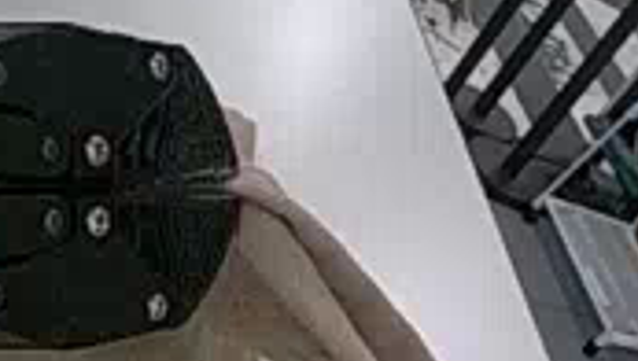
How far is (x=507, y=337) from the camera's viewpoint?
520 millimetres

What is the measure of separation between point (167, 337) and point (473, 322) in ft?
0.696

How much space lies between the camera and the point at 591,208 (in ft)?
8.526

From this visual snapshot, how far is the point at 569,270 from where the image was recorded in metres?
2.290

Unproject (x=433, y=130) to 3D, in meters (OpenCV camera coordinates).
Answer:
(0.099, -0.043, 0.683)

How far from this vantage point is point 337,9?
2.521ft

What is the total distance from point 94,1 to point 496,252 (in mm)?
327

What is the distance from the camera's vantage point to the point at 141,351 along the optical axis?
37.6 centimetres

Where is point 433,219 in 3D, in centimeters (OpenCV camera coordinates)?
(8.4, 2.8, 58.2)

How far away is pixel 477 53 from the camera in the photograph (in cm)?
232.4

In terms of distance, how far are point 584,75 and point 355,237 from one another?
1.908 metres

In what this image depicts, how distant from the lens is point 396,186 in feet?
1.945

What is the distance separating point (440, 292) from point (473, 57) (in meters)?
1.899

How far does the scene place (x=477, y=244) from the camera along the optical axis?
583mm

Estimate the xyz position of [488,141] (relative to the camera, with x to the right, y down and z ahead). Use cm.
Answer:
(55.8, -12.7, 258.2)

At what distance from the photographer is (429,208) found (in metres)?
0.592
